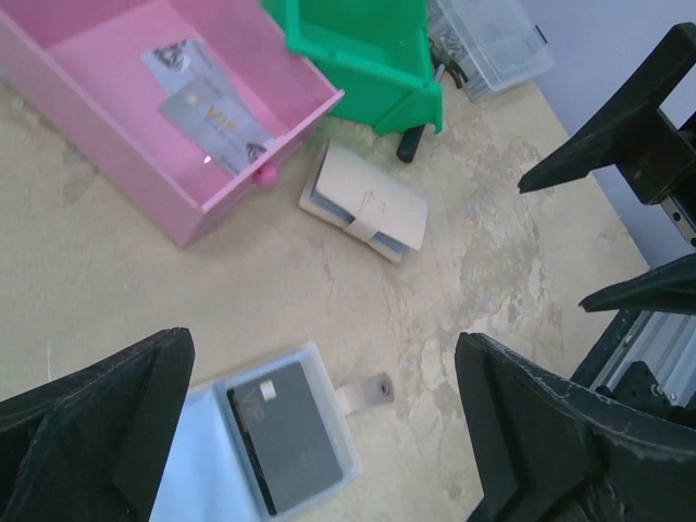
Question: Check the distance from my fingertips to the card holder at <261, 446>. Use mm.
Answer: 187 mm

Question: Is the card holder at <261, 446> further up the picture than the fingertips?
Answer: no

